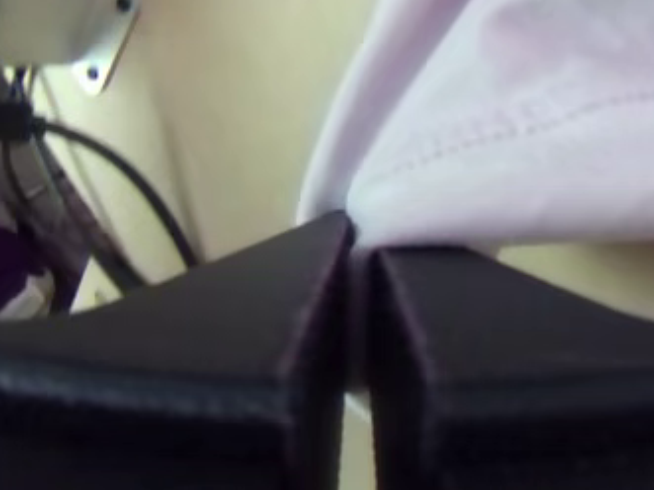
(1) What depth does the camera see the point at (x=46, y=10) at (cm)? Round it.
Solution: about 26 centimetres
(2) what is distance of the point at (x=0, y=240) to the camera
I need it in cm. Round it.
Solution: about 166 centimetres
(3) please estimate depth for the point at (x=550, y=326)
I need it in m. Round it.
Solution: about 0.06 metres
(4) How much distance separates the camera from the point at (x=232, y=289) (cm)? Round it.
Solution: about 7 centimetres
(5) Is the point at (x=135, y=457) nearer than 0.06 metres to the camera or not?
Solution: yes
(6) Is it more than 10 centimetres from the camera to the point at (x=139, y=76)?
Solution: yes
